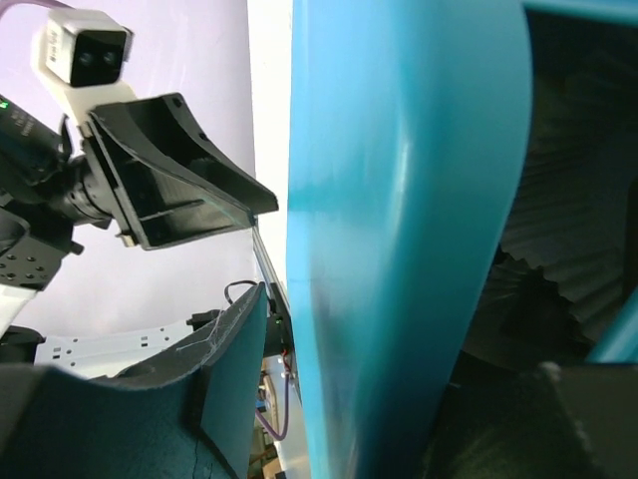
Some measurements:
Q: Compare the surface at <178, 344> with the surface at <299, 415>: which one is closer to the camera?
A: surface at <178, 344>
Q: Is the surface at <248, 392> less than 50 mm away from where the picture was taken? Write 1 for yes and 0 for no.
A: 0
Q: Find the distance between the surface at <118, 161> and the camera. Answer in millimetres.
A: 257
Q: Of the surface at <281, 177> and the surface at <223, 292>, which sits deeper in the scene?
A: surface at <223, 292>
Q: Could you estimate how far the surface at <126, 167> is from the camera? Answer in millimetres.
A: 261
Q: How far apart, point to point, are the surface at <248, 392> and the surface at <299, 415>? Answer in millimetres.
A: 548
